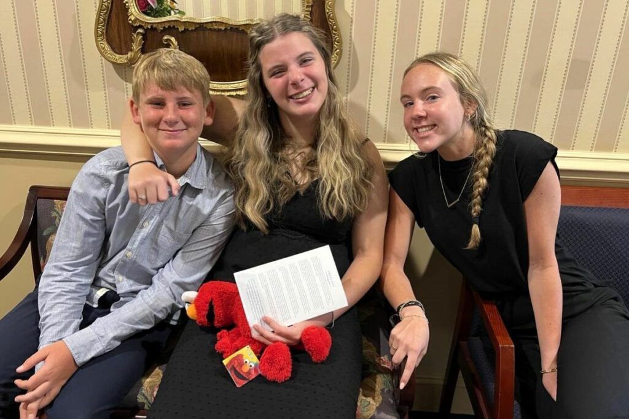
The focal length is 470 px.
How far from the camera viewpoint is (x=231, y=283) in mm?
1479

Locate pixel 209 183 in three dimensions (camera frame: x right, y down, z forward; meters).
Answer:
(-0.34, -0.08, 1.51)

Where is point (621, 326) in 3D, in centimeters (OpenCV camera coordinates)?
(87, 33, 134)

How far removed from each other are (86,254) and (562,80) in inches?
67.6

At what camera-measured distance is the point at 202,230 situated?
1.50 m

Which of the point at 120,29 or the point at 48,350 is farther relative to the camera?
the point at 120,29

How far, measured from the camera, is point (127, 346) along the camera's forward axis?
1434 mm

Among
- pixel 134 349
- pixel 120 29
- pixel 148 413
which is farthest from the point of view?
pixel 120 29

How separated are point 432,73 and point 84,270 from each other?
1203 mm

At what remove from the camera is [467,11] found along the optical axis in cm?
163

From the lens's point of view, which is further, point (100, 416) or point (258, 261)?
point (258, 261)

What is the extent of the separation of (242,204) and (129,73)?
2.43ft

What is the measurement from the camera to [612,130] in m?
1.74

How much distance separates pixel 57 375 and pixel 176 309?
37 cm

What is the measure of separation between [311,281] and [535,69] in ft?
3.62

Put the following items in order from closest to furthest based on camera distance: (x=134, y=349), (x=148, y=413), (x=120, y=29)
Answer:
1. (x=148, y=413)
2. (x=134, y=349)
3. (x=120, y=29)

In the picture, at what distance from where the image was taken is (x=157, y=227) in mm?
1484

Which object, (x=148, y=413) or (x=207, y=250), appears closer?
(x=148, y=413)

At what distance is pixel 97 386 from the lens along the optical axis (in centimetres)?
131

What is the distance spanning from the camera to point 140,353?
143 cm

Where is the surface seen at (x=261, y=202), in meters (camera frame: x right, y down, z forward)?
(-0.17, -0.02, 1.50)

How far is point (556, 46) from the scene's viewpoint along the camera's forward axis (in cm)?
164

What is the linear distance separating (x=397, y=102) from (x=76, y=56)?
1226mm
